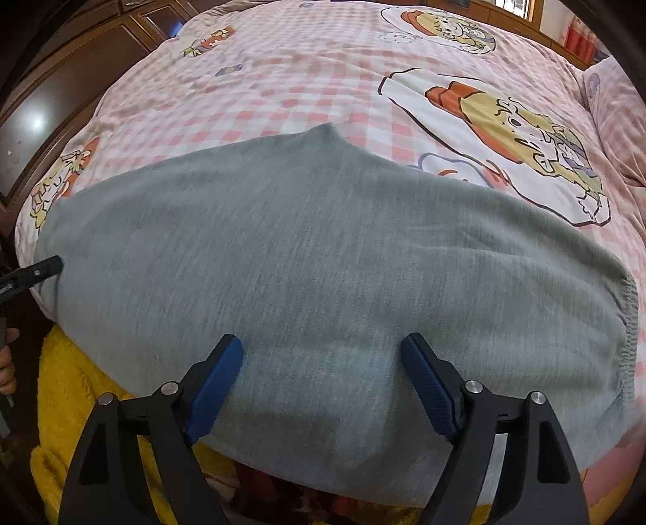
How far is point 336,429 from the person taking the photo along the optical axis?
3.52 inches

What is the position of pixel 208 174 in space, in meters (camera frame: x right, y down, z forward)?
(-0.081, -0.067, 0.151)

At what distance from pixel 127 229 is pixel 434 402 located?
0.688 ft

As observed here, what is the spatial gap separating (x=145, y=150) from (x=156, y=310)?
207 mm

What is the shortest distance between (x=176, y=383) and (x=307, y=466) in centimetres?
6.7

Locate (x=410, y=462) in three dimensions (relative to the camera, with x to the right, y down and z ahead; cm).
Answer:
(3.8, 8.4, 8.0)

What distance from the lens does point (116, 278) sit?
12.6cm

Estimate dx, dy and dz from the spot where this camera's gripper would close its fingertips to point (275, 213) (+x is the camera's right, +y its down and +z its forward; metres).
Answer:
(-0.027, -0.068, 0.002)

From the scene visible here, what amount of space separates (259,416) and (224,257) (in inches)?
3.18

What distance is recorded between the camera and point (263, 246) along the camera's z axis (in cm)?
12.4

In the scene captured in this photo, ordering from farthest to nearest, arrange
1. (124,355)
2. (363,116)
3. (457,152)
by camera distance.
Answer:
1. (363,116)
2. (457,152)
3. (124,355)

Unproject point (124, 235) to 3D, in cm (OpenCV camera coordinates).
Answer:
(-14.6, -2.6, 13.8)

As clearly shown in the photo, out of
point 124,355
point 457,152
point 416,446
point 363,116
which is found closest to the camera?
point 416,446

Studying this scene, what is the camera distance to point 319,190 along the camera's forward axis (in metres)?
0.132

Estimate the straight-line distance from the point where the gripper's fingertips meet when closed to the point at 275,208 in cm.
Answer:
7.6

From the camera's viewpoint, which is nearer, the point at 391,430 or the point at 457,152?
the point at 391,430

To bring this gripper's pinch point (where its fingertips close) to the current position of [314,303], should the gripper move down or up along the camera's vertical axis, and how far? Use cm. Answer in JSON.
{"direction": "up", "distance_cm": 2.2}

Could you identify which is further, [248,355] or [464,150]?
[464,150]

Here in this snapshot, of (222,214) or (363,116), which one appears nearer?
(222,214)

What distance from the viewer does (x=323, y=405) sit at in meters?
0.093

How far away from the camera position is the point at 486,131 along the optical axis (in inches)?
7.18

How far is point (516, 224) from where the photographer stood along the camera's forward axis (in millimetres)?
106

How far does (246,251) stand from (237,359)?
54 millimetres

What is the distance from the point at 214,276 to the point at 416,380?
107 mm

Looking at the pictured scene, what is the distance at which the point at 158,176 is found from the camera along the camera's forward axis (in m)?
0.153

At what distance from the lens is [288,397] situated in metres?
0.095

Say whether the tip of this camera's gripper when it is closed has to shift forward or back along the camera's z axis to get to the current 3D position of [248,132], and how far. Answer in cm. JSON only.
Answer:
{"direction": "forward", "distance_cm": 5.6}
